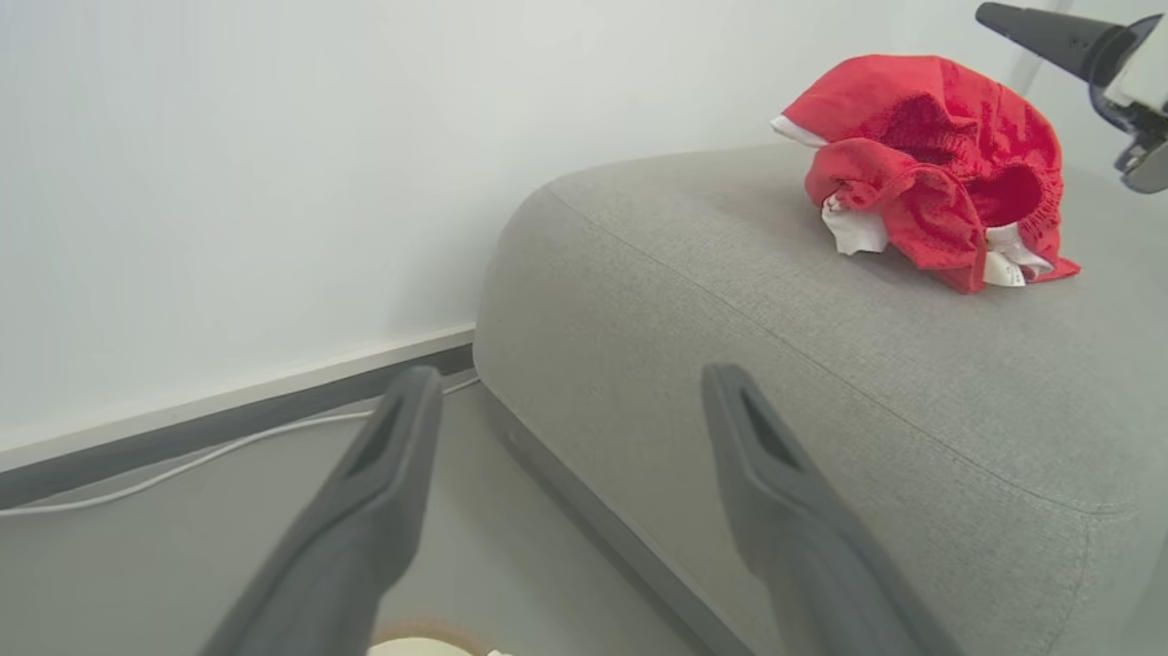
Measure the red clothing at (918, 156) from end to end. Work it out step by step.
Real size ≈ 17.3 cm
Edges: (903, 56), (938, 279)
Size in the image = √((938 - 903)² + (279 - 56)²) = 226 px
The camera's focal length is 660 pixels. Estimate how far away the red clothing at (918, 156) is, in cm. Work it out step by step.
Depth = focal length × real size / size in the image = 660 × 17.3 / 226 = 50.5 cm
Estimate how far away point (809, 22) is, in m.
1.015
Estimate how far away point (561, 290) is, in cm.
59.0
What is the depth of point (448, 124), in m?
0.717
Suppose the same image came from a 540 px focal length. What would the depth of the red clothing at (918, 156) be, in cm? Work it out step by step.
Depth = focal length × real size / size in the image = 540 × 17.3 / 226 = 41.3 cm
